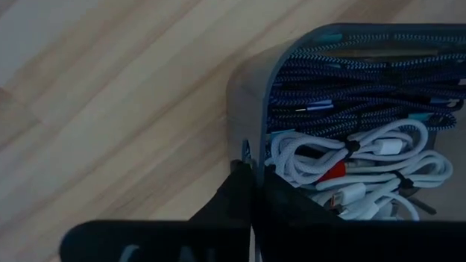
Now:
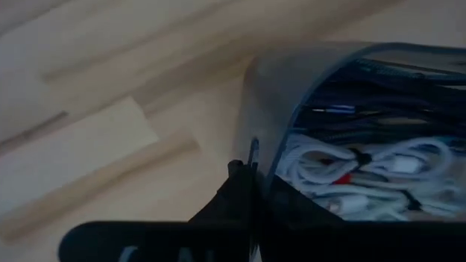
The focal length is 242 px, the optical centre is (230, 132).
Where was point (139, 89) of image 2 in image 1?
hidden
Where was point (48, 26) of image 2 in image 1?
[5, 195]
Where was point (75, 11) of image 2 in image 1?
[31, 173]
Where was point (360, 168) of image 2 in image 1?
moved
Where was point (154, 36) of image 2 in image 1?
[121, 173]
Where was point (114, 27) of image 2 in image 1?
[76, 177]
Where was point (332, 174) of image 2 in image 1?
moved
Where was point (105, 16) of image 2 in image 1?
[64, 169]
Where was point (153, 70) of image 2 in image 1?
[128, 204]
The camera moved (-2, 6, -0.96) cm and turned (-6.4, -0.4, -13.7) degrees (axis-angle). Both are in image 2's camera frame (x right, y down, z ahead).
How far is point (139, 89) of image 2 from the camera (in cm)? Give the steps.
Match in image 1: hidden, so can't triangulate
Depth by eye: about 18.5 cm
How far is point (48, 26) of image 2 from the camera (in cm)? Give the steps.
Match in image 1: (5, 195)
Lens distortion: small
Without the rotation = (5, 195) rotated by (6.4, 0.4, 13.7) degrees = (5, 113)
Disparity in y = 113 - 26 = 87 px
Pixels from centre = 113 - 132 = -19 px
Depth = (focal length * move down - pixels from centre * move ahead) / disparity = (242 * 6 - (-19) * (-0.96)) / 87 = (1452 - 18.24) / 87 = 1433.76 / 87 = 16.5 cm
